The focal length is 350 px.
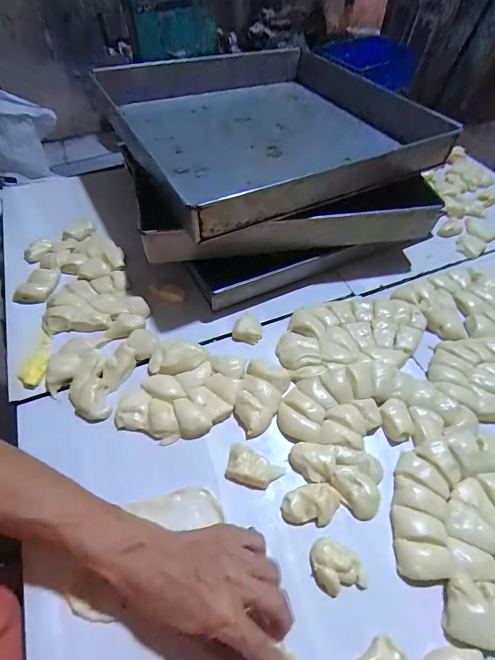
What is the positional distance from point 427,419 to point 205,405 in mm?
263

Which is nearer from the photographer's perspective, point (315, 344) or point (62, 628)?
point (62, 628)

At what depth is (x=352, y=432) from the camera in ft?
1.315

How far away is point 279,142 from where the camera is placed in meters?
0.709

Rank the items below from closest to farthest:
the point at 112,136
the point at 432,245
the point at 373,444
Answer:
the point at 373,444
the point at 112,136
the point at 432,245

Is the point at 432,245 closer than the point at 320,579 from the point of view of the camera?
No

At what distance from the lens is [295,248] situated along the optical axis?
1.760 feet

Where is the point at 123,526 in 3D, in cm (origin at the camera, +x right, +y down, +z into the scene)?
(-10.5, 16.7, 29.8)

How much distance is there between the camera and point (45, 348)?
1.557 ft

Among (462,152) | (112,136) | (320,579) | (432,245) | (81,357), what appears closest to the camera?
(320,579)

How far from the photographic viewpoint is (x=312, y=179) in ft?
1.476

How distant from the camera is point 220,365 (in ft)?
1.490

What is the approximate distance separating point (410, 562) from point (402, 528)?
1.11 inches

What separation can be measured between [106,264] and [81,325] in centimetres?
12.0

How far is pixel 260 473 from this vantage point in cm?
37.8

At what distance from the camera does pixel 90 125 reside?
1.742 feet

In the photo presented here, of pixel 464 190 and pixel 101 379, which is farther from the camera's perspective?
pixel 464 190

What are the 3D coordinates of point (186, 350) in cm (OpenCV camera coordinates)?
(-7.8, 2.7, 45.2)

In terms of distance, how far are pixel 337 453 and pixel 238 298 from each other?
0.252m

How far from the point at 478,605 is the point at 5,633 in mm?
405

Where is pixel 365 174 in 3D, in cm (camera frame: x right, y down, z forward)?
(16.6, -21.9, 49.5)

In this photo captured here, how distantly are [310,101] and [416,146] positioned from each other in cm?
28.6

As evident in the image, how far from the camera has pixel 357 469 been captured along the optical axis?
379 mm
